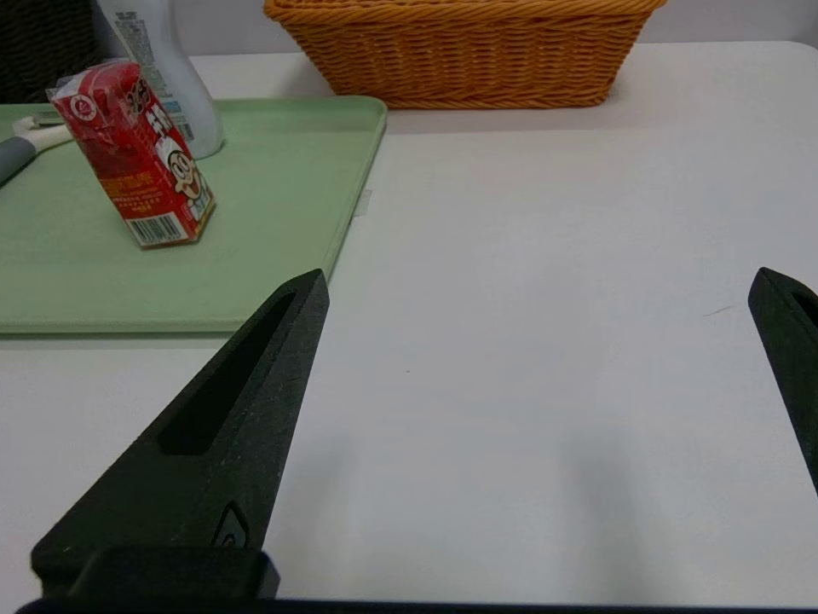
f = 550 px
> is the red carton thinner than 0.02m across
Options: No | Yes
No
> Tell me the distance from the viewpoint to the dark basket.
Options: 0.25m | 0.78m | 0.44m | 0.14m
0.44m
> distance from the dark basket located at 17,43 to the green tray located at 47,271?
Options: 0.88m | 0.27m | 0.49m
0.27m
